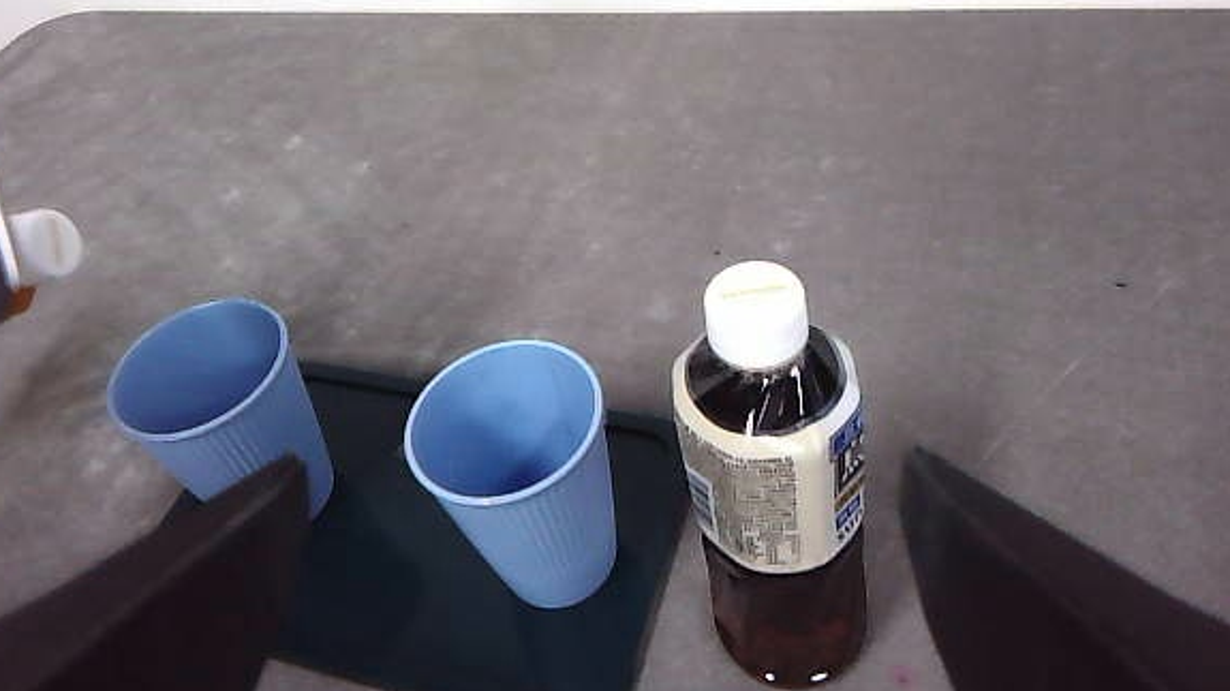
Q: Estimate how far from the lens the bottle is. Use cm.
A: 29.4 cm
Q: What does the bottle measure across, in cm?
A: 5.8 cm
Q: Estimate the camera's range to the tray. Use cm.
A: 45.6 cm
